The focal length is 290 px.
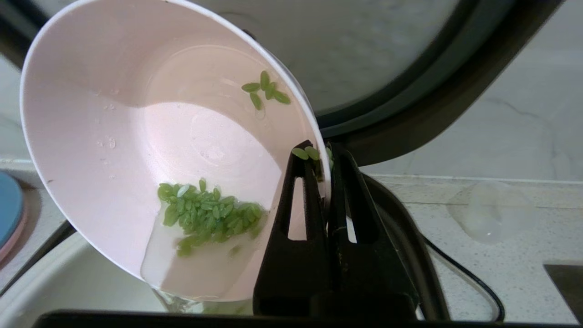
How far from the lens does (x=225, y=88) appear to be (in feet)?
0.475

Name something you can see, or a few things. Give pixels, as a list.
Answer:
- pale pink bowl (137,150)
